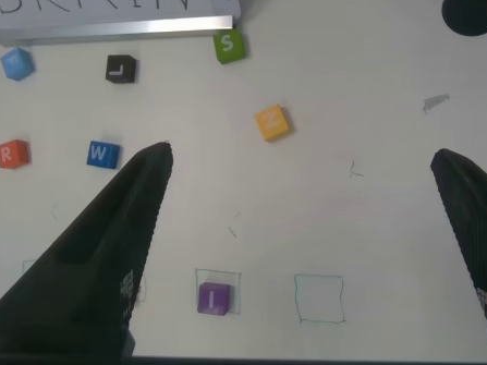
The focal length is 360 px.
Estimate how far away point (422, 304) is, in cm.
34.6
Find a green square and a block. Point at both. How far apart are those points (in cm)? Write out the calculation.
Green square: at (229, 47), depth ≈ 38.7 cm
Block: at (16, 60), depth ≈ 44.1 cm
Gap in the image plane ≈ 27.6 cm
Depth gap = 44.1 − 38.7 = 5.4 cm
Straight-line distance = √(gap in the image plane² + depth gap²) = √(27.6² + 5.4²) = 28.1 cm
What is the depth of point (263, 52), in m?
0.397
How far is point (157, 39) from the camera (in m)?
0.423
